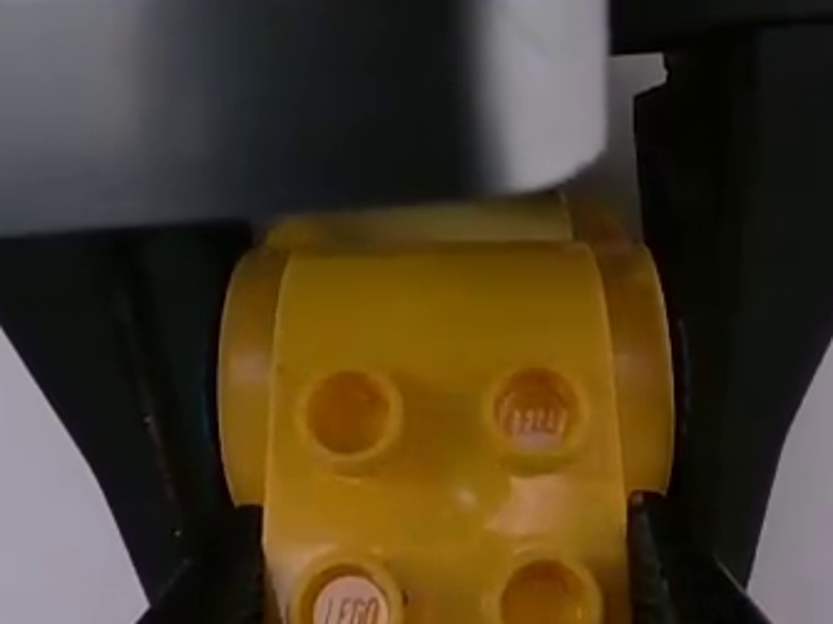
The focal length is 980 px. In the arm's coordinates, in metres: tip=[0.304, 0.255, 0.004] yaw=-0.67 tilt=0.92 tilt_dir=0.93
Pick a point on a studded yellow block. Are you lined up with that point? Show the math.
Studded yellow block: pixel (446, 394)
Going straight down, the gripper lands at: (447, 557)
Offset right in the image ~ 0.001 m
Offset up in the image ~ 0.013 m
Image right, in the arm's axes = (cos(yaw), sin(yaw)) = (cos(-0.67), sin(-0.67)) = (0.784, -0.621)
Image up, in the arm's axes = (-sin(yaw), cos(yaw)) = (0.621, 0.784)
Move = offset right * image right + offset up * image up = 0.001 * (0.784, -0.621) + 0.013 * (0.621, 0.784) = (0.009, 0.010) m
New position = tip + move = (0.304, 0.255) + (0.009, 0.010) = (0.313, 0.265) m
Distance to move = sqrt(0.009**2 + 0.010**2) = 0.013 m
Lined up (within 0.02 m)? 0.013 < 0.02, so yes
